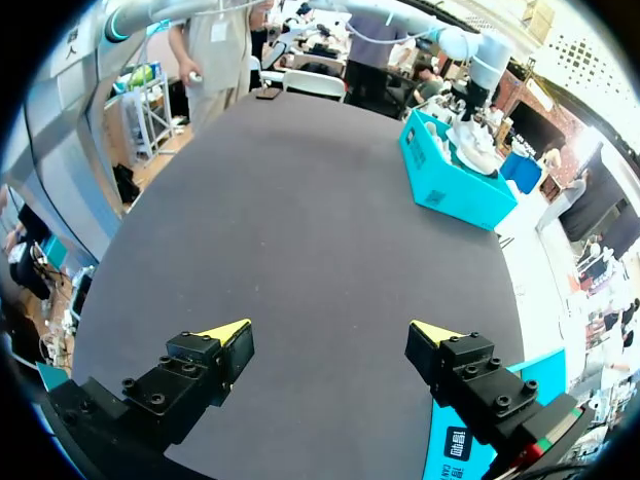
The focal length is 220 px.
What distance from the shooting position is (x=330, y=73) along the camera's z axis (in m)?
1.11

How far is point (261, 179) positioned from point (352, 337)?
1.185 ft

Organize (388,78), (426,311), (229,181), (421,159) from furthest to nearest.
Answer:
(388,78) > (421,159) > (229,181) > (426,311)

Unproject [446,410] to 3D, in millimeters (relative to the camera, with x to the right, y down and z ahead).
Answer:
(186, 257, 207)

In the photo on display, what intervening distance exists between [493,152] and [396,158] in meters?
0.31

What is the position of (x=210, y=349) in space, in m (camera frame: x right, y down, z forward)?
(-0.043, 0.042, 0.068)

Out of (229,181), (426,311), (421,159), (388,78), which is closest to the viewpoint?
(426,311)

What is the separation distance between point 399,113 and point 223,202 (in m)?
1.70

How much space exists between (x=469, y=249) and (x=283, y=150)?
54.2 centimetres

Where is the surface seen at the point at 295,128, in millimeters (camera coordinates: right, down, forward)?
(-78, -342, 604)

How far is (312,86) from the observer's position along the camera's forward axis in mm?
1187

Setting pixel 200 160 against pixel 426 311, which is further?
pixel 200 160

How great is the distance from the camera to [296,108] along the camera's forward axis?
2.315ft

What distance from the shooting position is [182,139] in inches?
66.74

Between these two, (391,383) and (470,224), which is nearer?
(391,383)

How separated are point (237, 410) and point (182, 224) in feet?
1.07

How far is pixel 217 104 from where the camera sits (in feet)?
2.70

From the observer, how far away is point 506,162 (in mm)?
2144

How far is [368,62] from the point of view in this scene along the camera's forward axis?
1.47 metres

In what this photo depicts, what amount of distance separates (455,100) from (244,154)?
541.7 cm

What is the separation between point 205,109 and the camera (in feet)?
2.58

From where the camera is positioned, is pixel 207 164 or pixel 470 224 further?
pixel 470 224

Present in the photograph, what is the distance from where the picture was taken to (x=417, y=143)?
0.54 meters
